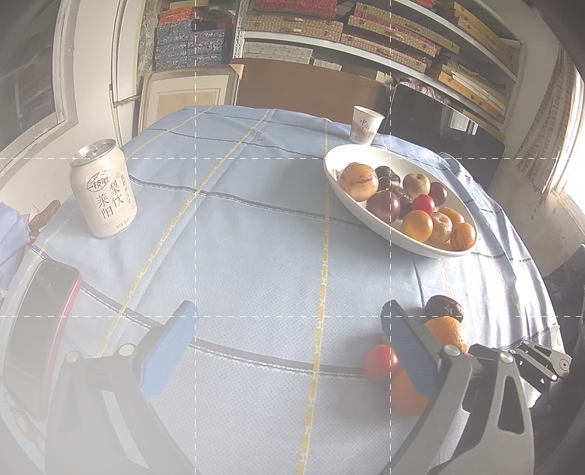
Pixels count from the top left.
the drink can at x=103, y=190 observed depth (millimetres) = 148
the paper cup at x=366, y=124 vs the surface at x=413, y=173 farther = paper cup at x=366, y=124
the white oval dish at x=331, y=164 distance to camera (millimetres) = 290
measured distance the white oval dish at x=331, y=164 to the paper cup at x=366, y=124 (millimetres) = 231
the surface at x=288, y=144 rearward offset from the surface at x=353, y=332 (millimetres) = 225
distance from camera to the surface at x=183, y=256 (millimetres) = 188
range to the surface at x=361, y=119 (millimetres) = 422
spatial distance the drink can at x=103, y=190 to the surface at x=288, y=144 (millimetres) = 321
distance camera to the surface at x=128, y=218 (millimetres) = 193
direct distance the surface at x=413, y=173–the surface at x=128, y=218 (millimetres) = 395
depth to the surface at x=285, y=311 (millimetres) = 170
